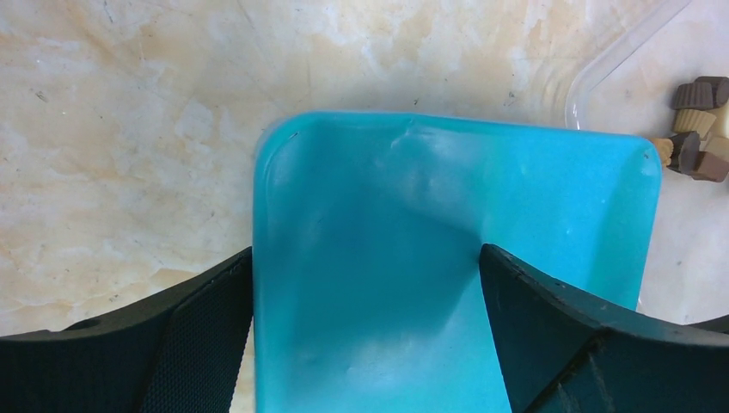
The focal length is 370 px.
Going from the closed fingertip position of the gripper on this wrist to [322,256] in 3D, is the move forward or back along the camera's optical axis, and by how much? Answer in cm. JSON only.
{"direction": "back", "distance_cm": 1.8}

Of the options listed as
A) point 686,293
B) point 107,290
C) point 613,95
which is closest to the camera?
point 107,290

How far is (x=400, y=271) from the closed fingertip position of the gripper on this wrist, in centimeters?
1.5

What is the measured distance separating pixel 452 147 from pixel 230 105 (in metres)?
0.10

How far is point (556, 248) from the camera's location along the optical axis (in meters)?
0.16

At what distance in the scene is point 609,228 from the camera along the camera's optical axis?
168 mm

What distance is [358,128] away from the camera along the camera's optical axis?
126 mm

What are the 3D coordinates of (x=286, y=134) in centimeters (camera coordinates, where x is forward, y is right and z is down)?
(12.1, -2.7, -2.3)

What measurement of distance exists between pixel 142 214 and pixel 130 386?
0.372ft

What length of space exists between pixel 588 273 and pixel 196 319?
0.538 feet

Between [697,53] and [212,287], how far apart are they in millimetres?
358

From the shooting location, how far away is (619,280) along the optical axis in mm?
176

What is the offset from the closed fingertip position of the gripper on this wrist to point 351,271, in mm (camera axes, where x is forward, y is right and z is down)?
(-14, -7, 4)

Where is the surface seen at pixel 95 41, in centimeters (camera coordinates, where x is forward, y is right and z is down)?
(14.4, -10.8, -6.5)

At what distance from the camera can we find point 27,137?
0.14 meters

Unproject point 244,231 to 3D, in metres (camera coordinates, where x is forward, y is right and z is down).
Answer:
(0.179, -0.061, 0.012)

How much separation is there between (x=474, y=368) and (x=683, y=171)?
0.754 ft

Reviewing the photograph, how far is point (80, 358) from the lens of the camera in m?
0.06

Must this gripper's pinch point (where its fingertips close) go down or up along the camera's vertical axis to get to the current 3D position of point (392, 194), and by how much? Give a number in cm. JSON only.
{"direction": "up", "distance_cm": 2.4}

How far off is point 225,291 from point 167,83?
0.10m

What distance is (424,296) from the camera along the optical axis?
0.15 meters

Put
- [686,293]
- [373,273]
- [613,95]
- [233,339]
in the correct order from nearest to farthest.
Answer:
[233,339], [373,273], [613,95], [686,293]

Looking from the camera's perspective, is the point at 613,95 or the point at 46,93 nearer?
the point at 46,93

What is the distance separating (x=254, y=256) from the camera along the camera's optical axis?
12.6cm

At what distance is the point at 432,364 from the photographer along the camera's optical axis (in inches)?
6.02

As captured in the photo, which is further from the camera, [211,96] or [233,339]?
[211,96]

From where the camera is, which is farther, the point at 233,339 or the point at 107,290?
the point at 107,290
